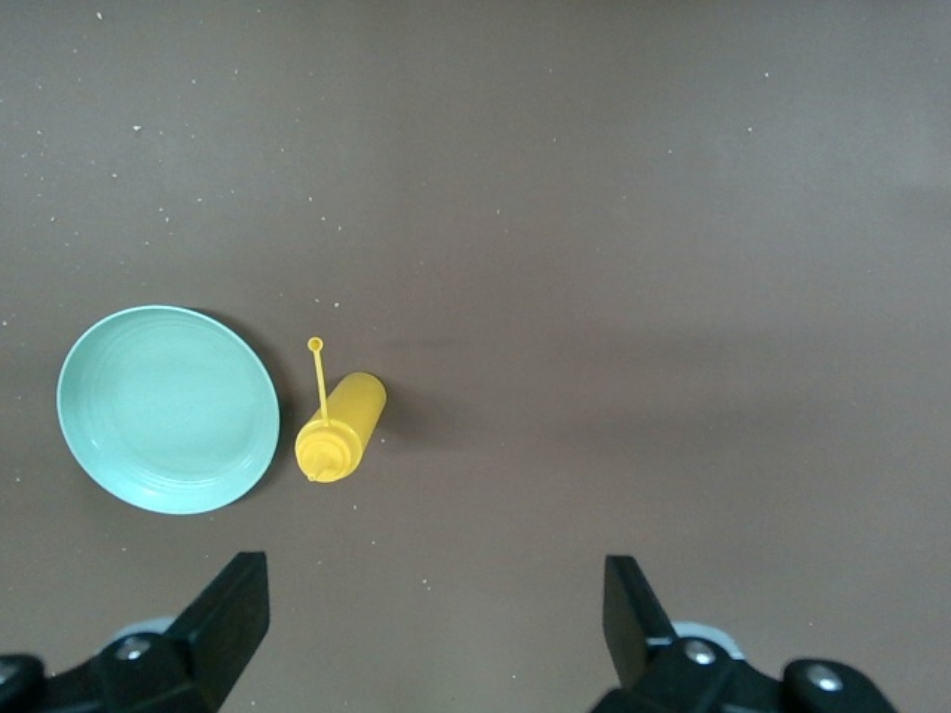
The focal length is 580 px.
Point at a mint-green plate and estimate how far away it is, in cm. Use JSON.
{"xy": [167, 401], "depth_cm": 53.6}
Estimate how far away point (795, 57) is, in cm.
49.4
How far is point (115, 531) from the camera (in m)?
0.568
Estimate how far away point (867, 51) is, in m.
0.495
